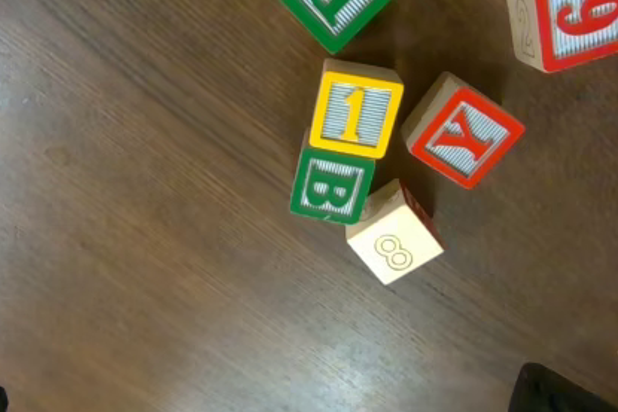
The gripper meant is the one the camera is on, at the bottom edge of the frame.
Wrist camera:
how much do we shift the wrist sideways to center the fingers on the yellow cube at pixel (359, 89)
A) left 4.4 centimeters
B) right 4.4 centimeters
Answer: B
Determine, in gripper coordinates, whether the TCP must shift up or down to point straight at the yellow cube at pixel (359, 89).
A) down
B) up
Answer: B
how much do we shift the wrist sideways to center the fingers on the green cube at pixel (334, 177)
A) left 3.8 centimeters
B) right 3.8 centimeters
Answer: B
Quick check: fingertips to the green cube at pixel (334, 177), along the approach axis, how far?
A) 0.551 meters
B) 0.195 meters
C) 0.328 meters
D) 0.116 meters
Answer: D
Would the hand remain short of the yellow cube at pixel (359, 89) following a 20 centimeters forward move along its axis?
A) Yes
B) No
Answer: B
